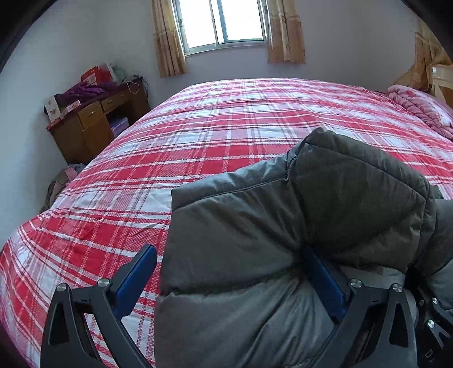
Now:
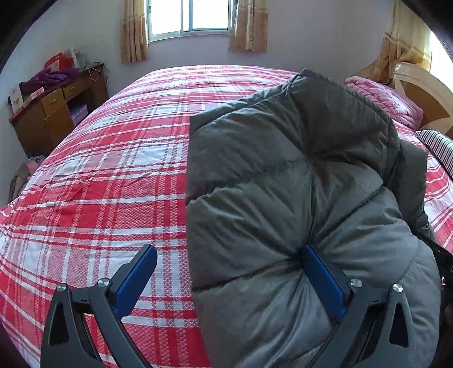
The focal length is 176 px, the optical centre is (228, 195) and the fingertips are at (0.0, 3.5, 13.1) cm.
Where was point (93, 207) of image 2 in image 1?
[99, 253]
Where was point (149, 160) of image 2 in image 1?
[157, 207]
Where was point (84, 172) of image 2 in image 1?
[97, 210]
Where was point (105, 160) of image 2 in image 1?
[117, 200]
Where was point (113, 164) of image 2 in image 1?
[123, 205]
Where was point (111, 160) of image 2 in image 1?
[123, 201]
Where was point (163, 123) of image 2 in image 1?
[181, 156]
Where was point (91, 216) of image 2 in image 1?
[97, 262]
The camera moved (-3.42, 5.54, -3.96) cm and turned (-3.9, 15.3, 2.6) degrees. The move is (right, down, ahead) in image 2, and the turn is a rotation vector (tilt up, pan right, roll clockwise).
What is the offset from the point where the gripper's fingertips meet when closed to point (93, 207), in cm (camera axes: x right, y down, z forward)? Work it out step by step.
Same point in image 1: (99, 253)
Lens distortion: too large to triangulate
Depth by eye ≈ 16.1 cm
Right of the camera ≈ -15.8 cm
Down from the camera ≈ 1.4 cm
From the fingertips = (right, down, depth) - fingertips = (-15.8, 1.4, 16.1) - (0.0, 3.5, 13.1) = (-15.8, -2.1, 3.0) cm
Would the fingertips close on that exact spot? no
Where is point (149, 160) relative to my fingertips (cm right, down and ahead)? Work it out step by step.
Same point in image 1: (157, 207)
Lens distortion: small
Without the rotation = (157, 207) rotated by (3.9, -15.3, -2.6) degrees = (95, 201)
Disparity in x = 95 - 149 = -54 px
Pixels from centre = 95 - 228 = -133 px
Depth = (focal length * move right - pixels from centre * move ahead) / disparity = (176 * (-3.42) - (-133) * (-3.96)) / (-54) = (-601.92 - 526.68) / (-54) = -1128.6 / (-54) = 20.9 cm
Right of the camera ≈ -10.2 cm
Down from the camera ≈ -4.5 cm
From the fingertips = (right, down, depth) - fingertips = (-10.2, -4.5, 20.9) - (0.0, 3.5, 13.1) = (-10.2, -8.0, 7.8) cm
Would the fingertips close on that exact spot? no
